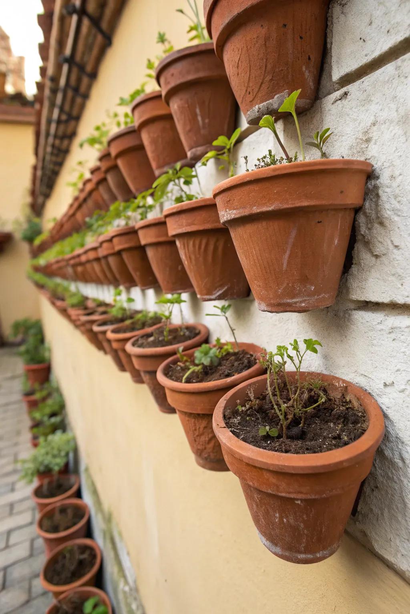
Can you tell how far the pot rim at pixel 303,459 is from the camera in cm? 35.8
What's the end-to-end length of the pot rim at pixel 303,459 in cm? 14.4
